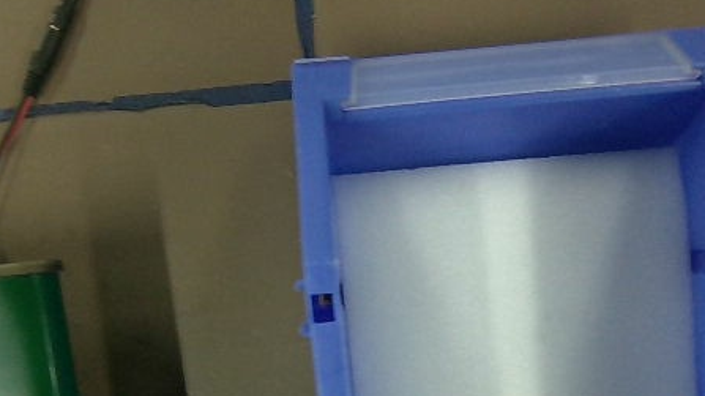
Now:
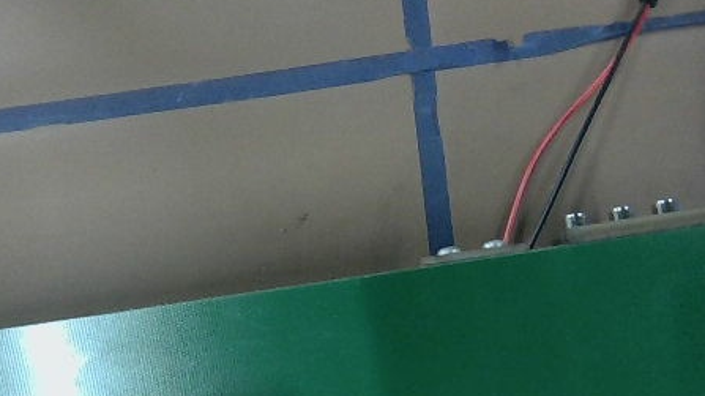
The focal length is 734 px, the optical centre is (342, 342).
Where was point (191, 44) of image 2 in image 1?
out of view
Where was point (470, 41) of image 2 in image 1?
out of view
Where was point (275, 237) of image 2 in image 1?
out of view
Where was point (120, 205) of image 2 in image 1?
out of view
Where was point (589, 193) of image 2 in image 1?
out of view
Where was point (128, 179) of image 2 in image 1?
out of view
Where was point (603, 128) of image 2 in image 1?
[6, 188]
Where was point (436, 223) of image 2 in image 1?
out of view
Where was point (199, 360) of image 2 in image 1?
out of view
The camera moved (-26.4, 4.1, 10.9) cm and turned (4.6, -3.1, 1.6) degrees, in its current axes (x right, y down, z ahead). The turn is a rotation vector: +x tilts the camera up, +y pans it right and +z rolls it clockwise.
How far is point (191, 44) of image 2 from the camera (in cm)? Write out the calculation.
Same point in image 1: out of view, so can't triangulate
Depth ≈ 30.3 cm
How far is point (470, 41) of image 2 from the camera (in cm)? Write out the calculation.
Same point in image 1: out of view, so can't triangulate
Depth ≈ 29.7 cm
